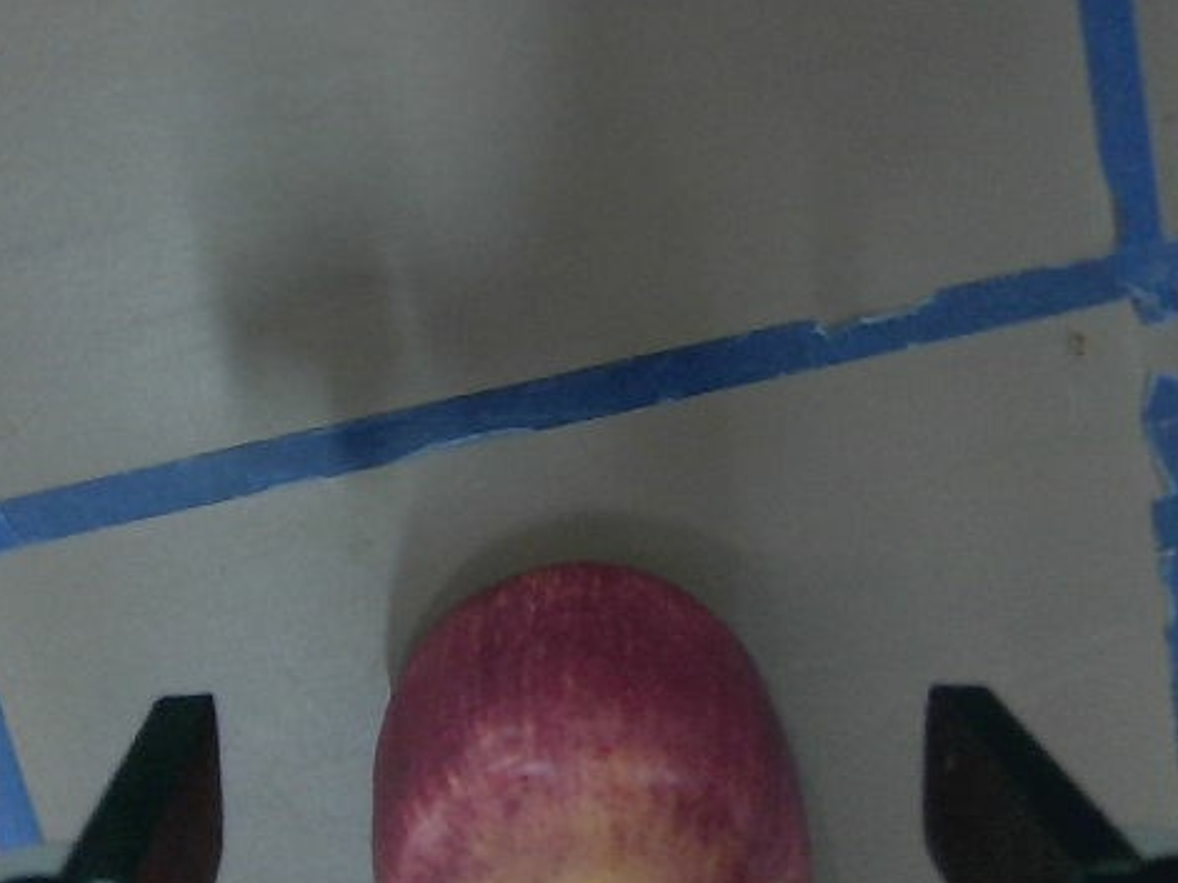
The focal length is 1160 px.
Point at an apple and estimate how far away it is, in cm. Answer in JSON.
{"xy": [581, 739], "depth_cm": 17.5}
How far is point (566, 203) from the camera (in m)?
0.213
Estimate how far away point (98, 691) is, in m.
0.229
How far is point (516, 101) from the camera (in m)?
0.209
